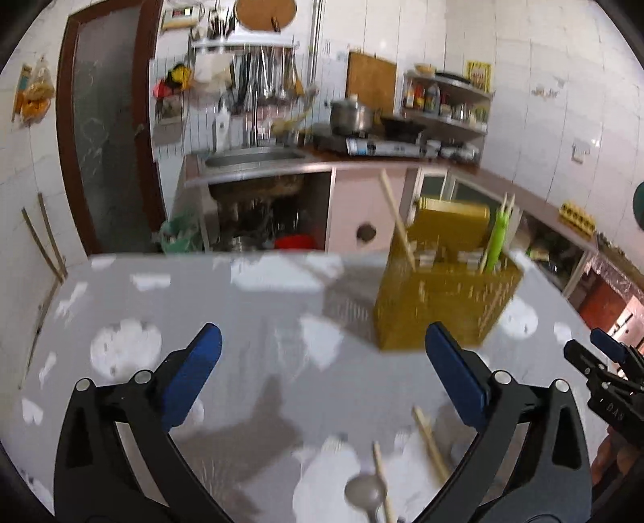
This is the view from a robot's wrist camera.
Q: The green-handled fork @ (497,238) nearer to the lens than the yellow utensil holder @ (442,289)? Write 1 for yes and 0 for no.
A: 0
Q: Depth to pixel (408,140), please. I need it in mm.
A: 1345 millimetres.
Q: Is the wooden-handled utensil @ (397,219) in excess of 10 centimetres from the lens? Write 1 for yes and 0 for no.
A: 1
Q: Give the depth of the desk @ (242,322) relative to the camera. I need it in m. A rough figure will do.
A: 0.30 metres.
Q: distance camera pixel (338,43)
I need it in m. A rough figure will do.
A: 1.16 metres.
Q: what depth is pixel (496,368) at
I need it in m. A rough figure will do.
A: 0.25 metres.
